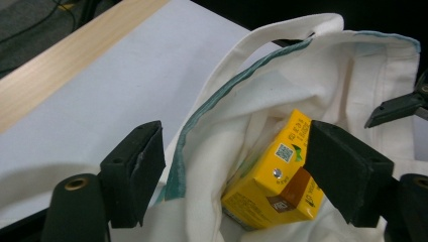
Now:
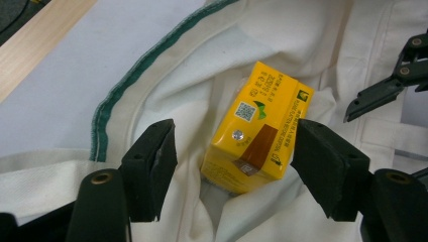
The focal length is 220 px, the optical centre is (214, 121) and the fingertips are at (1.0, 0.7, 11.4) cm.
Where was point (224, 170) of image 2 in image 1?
[251, 204]
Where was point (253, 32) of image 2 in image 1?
[292, 77]
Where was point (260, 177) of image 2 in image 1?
[291, 216]
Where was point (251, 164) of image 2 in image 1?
[288, 202]
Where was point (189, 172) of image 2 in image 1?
[214, 200]
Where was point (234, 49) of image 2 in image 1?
[279, 89]
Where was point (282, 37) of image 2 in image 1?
[314, 83]
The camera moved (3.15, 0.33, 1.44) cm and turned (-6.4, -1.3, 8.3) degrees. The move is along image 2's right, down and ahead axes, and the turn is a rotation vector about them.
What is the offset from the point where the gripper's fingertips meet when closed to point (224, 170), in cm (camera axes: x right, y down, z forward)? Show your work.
Match in image 1: (251, 204)
Lens distortion: small
Without the rotation = (251, 204) rotated by (6.4, 1.3, -8.3) degrees = (264, 171)
Disparity in x = 264 - 224 = 40 px
Pixels from centre = 264 - 214 = 50 px
Depth = (focal length × move right - pixels from centre × move ahead) / disparity = (220 × 3.15 - 50 × 1.44) / 40 = (693 - 72) / 40 = 621 / 40 = 15.5 cm
Right of the camera = (x - centre x) × depth / focal length = (224 - 214) × 15.5 / 220 = 0.7 cm
Down from the camera = (y - centre y) × depth / focal length = (170 - 121) × 15.5 / 220 = 3.5 cm
Offset = (right, down, depth) - fingertips = (0.7, 3.5, 15.5) - (1.0, 0.7, 11.4) = (-0.3, 2.8, 4.1) cm
Between the fingers? no
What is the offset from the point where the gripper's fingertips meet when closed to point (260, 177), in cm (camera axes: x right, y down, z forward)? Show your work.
Match in image 1: (291, 216)
Lens distortion: small
Without the rotation = (291, 216) rotated by (6.4, 1.3, -8.3) degrees = (304, 177)
Disparity in x = 304 - 260 = 44 px
Pixels from centre = 304 - 214 = 90 px
Depth = (focal length × move right - pixels from centre × move ahead) / disparity = (220 × 3.15 - 90 × 1.44) / 44 = (693 - 129.6) / 44 = 563.4 / 44 = 12.8 cm
Right of the camera = (x - centre x) × depth / focal length = (260 - 214) × 12.8 / 220 = 2.7 cm
Down from the camera = (y - centre y) × depth / focal length = (177 - 121) × 12.8 / 220 = 3.3 cm
Offset = (right, down, depth) - fingertips = (2.7, 3.3, 12.8) - (1.0, 0.7, 11.4) = (1.7, 2.6, 1.4) cm
Between the fingers? no
